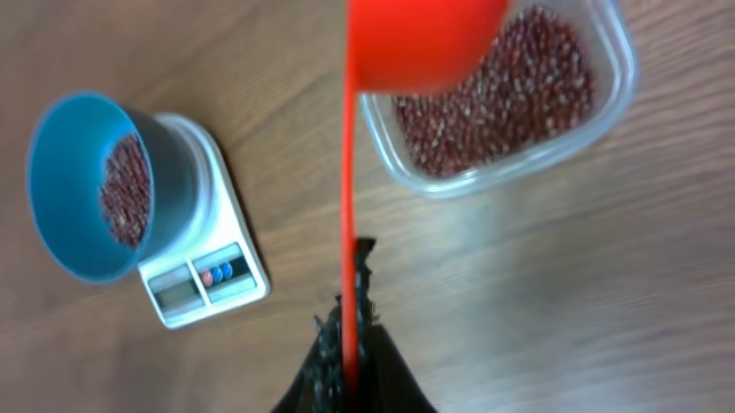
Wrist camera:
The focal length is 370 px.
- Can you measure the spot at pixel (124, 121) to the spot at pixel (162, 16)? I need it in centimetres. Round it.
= 14
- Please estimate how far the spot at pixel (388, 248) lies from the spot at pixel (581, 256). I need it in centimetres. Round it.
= 16
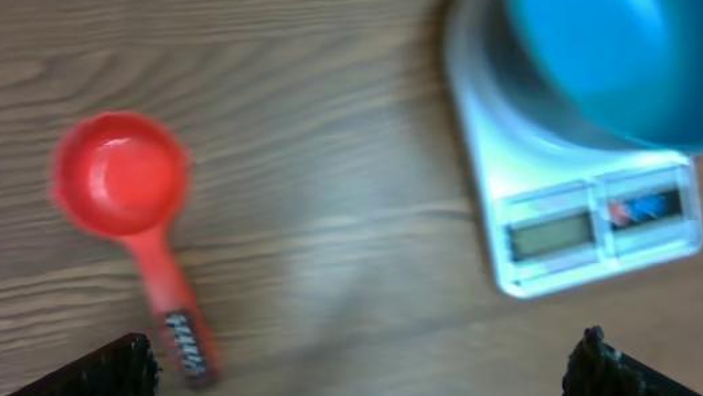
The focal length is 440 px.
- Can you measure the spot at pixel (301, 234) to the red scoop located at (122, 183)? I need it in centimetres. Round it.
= 10
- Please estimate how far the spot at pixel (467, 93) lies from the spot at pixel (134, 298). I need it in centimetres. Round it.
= 23
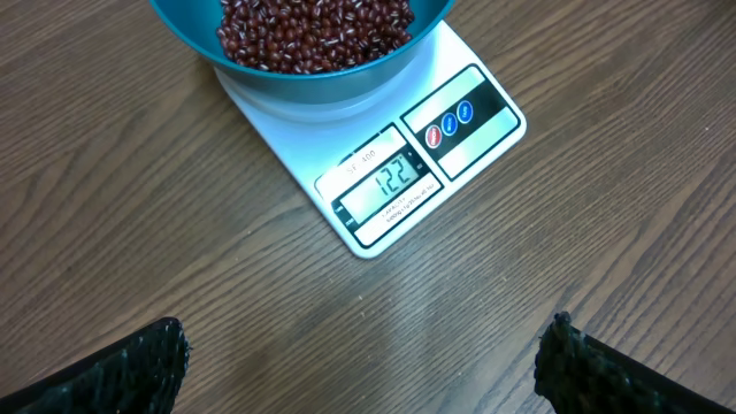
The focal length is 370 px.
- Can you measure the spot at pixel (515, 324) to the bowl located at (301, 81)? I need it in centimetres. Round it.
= 20
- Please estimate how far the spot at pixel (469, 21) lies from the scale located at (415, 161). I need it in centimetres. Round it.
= 13
